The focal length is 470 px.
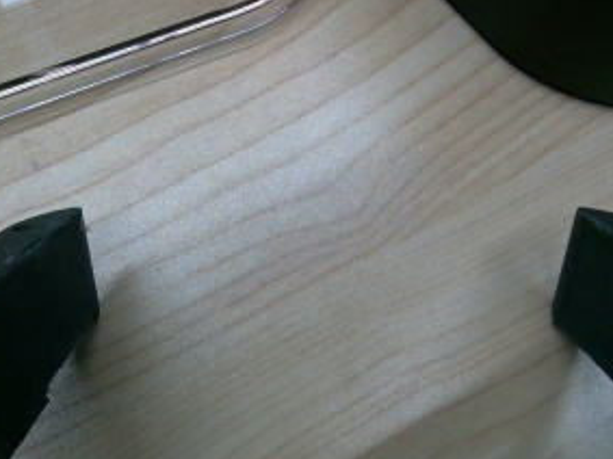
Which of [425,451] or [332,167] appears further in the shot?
[332,167]

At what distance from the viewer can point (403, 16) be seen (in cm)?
13.1

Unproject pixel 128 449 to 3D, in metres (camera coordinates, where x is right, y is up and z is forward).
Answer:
(-0.033, -0.041, 0.085)

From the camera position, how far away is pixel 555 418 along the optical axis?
91mm

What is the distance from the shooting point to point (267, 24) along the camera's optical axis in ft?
0.414

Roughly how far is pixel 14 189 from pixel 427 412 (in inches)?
4.00

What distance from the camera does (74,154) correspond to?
109 mm

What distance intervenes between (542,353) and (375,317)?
0.035m

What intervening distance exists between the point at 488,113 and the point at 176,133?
77 mm

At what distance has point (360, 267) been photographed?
0.102 metres

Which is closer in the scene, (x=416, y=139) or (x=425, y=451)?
(x=425, y=451)

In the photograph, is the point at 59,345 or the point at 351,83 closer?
the point at 59,345

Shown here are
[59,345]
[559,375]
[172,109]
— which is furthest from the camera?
[172,109]

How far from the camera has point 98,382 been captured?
0.090 meters

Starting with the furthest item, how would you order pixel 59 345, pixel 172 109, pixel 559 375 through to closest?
pixel 172 109, pixel 559 375, pixel 59 345

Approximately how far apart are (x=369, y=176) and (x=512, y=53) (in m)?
0.052

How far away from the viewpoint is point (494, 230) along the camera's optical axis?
0.351 ft

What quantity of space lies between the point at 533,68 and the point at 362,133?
1.87 inches

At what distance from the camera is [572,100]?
0.122 metres

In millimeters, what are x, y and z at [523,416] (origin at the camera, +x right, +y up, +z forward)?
(42, -36, 91)

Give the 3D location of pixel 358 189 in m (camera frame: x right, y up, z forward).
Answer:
(0.012, 0.009, 0.109)

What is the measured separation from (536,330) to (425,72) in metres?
0.069

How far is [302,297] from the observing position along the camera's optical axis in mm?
98
